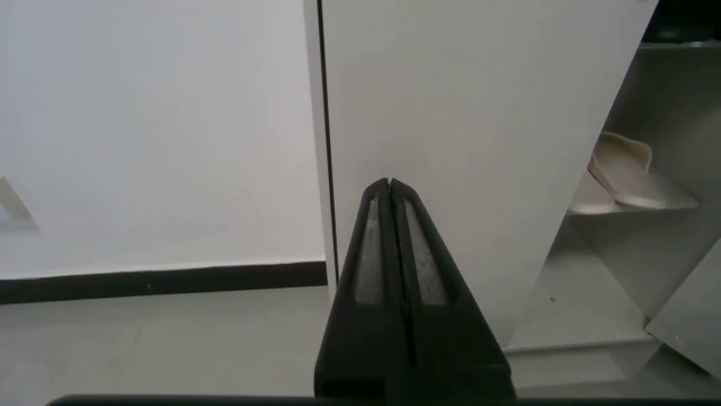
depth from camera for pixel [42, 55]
46.0 centimetres
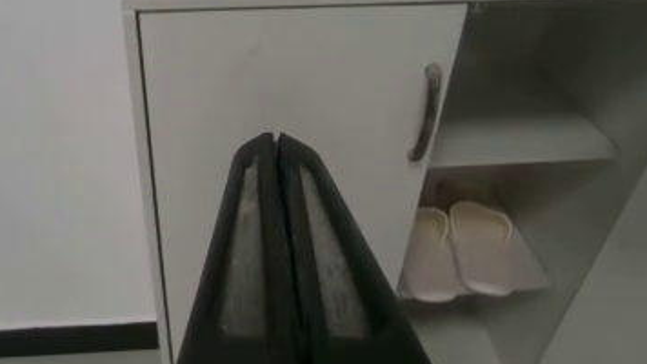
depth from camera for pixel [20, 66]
62.3 centimetres
